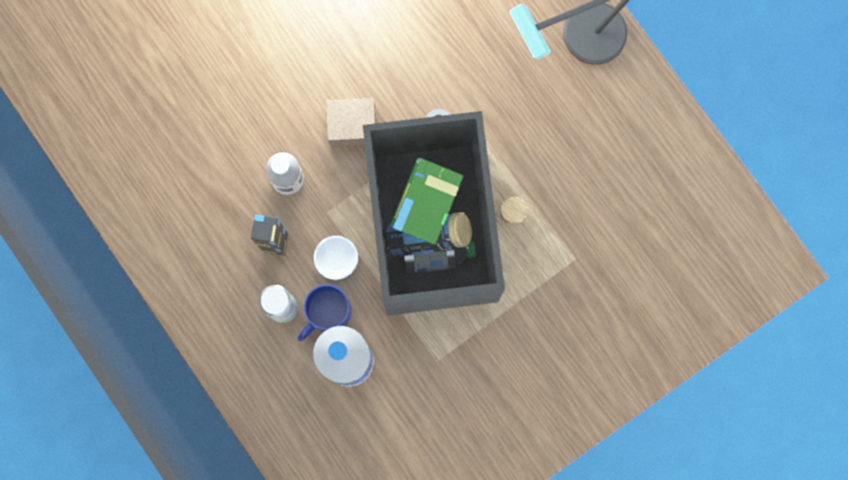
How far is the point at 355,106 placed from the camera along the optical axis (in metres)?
2.459

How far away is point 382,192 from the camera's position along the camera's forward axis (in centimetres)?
248.9

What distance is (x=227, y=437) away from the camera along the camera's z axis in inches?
118.38

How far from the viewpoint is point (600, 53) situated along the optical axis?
8.233 feet

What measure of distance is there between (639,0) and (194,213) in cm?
150.6

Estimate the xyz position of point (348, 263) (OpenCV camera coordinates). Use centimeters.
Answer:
(-13.5, 4.2, 246.9)

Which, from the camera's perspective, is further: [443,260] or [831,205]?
[831,205]

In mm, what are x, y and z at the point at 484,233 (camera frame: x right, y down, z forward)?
(107, -11, 2433)

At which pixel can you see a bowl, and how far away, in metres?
[335, 257], 2.471 metres

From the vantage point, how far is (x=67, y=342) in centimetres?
338.2

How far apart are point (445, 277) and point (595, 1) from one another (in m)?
0.552

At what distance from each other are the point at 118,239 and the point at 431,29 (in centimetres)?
68.5

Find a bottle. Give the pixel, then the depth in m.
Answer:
(343,356), 2.140 m

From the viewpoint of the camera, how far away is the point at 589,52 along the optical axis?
8.234ft

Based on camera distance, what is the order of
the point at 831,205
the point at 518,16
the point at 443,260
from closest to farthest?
1. the point at 518,16
2. the point at 443,260
3. the point at 831,205

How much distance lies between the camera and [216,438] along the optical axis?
2.840 meters

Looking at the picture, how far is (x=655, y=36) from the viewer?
3.489 metres

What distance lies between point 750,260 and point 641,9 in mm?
1200

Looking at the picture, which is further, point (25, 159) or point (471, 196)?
point (25, 159)
